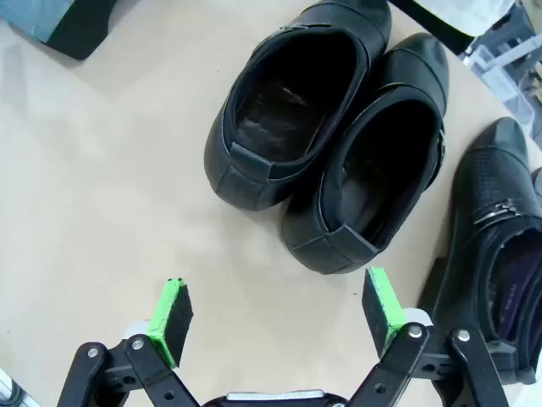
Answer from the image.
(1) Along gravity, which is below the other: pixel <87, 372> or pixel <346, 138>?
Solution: pixel <346, 138>
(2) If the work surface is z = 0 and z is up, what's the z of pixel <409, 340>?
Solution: 16.8 cm
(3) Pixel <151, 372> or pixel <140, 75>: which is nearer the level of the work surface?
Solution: pixel <140, 75>
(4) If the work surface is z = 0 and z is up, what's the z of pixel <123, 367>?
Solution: 15.7 cm
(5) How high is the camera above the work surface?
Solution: 24.8 cm
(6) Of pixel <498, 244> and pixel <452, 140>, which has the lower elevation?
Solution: pixel <452, 140>
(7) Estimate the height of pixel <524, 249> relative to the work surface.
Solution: 6.2 cm
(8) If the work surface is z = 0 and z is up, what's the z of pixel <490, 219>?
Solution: 6.3 cm
